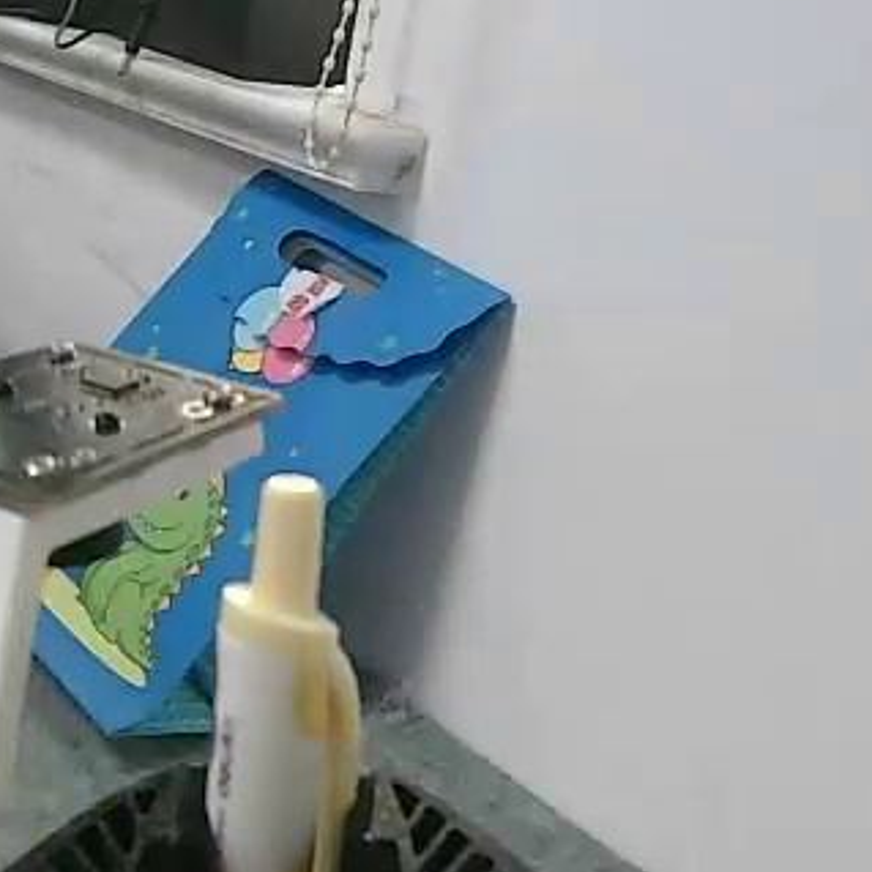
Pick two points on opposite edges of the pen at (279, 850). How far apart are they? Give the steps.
Actual size ≈ 1.2 cm
Opposite edges: (218, 847), (341, 854)
Apparent size = √((341 - 218)² + (854 - 847)²) = 123 px
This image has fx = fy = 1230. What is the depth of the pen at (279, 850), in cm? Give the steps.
Depth = focal length · actual size / apparent size = 1230 · 1.2 / 123 = 12.0 cm
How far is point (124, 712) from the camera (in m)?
0.554
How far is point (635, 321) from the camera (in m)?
0.521
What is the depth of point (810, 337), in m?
0.467
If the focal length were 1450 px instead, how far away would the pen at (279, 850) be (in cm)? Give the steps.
Depth = focal length · actual size / apparent size = 1450 · 1.2 / 123 = 14.1 cm
